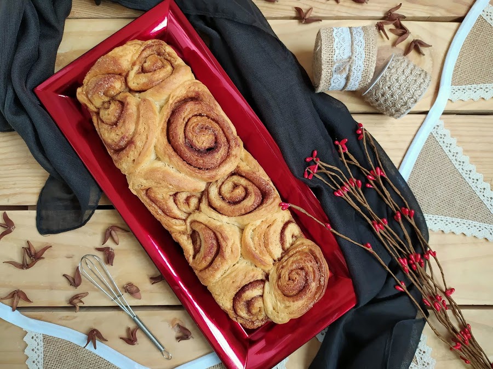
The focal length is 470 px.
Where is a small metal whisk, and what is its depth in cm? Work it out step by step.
Location: (114, 294)
Edges: (82, 256), (170, 358)
Span in the image = √((170 − 82)² + (358 − 256)²) = 135 px
Actual span ≈ 12.9 cm
Distance from the camera = focal length × actual span ÷ span in the image = 470 × 12.9 ÷ 135 = 44.9 cm
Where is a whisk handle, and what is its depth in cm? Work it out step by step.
Location: (152, 338)
Edges: (133, 316), (170, 358)
Span in the image = √((170 − 133)² + (358 − 316)²) = 56 px
Actual span ≈ 5.3 cm
Distance from the camera = focal length × actual span ÷ span in the image = 470 × 5.3 ÷ 56 = 44.5 cm
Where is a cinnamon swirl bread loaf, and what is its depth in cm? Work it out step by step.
Location: (201, 184)
Edges: (109, 52), (298, 316)
Span in the image = √((298 − 109)² + (316 − 52)²) = 325 px
Actual span ≈ 26.7 cm
Distance from the camera = focal length × actual span ÷ span in the image = 470 × 26.7 ÷ 325 = 38.6 cm
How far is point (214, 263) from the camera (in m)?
0.384
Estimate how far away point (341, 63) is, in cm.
38.8
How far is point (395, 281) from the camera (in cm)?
42.4
